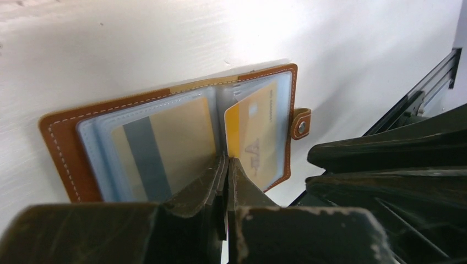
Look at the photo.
Once the image is turned upside down by a half-turn rotation, is the sleeved rectangular tan card located at (143,126) on the right or left of the yellow-gold card located at (251,115)?
right
If the yellow-gold card located at (251,115) tows the sleeved rectangular tan card located at (143,126) behind it, which way is the pair heading in the image, right or left?
right
